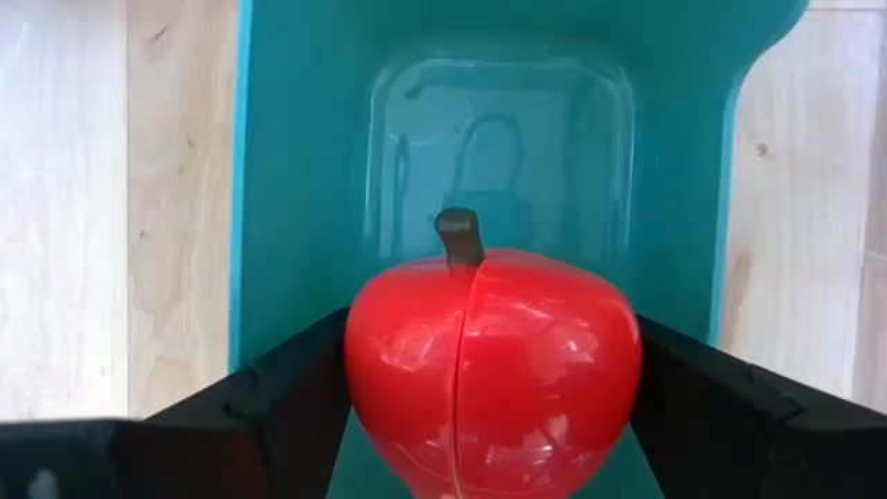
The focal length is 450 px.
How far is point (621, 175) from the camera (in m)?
0.133
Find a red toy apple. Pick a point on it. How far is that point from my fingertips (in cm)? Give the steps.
Where the fingertips would meet: at (488, 332), depth ≈ 11.0 cm
Red toy apple: at (492, 374), depth ≈ 6.7 cm
Ahead = object depth - fingertip depth = 6.7 - 11.0 = -4.3 cm
Right of the fingertips ≈ -0.3 cm
Down from the fingertips ≈ -0.1 cm
Distance = sqrt(ahead^2 + right^2 + down^2) = sqrt((-4.3)^2 + (-0.3)^2 + (-0.1)^2) = 4.3 cm
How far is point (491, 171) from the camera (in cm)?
13.6
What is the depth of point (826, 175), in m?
0.134
